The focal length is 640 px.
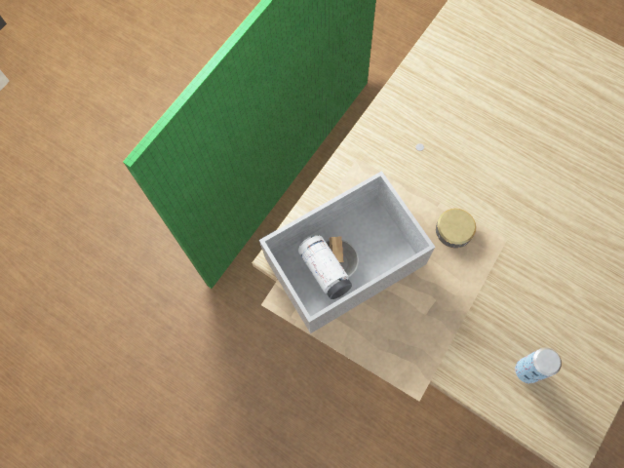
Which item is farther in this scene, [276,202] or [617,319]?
[276,202]

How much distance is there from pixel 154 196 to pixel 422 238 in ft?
2.019

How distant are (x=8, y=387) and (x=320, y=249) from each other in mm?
1380

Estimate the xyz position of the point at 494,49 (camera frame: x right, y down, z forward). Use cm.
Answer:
(45.8, -46.3, 160.5)

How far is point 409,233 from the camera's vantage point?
1387mm

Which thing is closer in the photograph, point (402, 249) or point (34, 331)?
point (402, 249)

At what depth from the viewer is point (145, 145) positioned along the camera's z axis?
1320 mm

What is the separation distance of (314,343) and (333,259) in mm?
878

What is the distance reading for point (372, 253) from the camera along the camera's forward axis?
142.8cm

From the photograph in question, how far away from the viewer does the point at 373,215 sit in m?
1.457

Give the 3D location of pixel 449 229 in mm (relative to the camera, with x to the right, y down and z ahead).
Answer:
(303, -10, 1408)

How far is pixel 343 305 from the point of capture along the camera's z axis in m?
1.308

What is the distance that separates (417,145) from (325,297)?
431 millimetres

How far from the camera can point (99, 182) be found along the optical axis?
2.371m

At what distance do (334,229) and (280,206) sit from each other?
2.937 ft

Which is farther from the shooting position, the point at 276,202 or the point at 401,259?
the point at 276,202

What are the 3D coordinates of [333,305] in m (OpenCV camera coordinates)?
(0.044, 0.142, 1.270)

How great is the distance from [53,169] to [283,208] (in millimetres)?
880

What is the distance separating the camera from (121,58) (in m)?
2.553

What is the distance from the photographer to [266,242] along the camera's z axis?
4.364 ft

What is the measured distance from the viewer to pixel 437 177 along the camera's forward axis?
1.490 m
